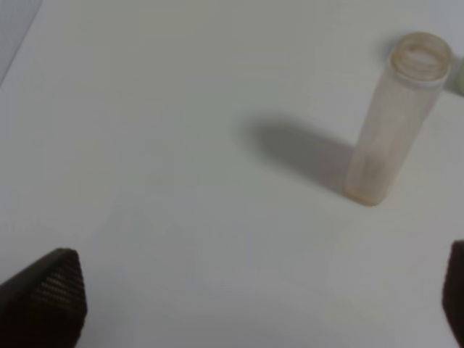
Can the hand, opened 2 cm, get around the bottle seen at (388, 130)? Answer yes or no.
No
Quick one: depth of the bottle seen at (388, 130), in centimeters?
30.9 cm
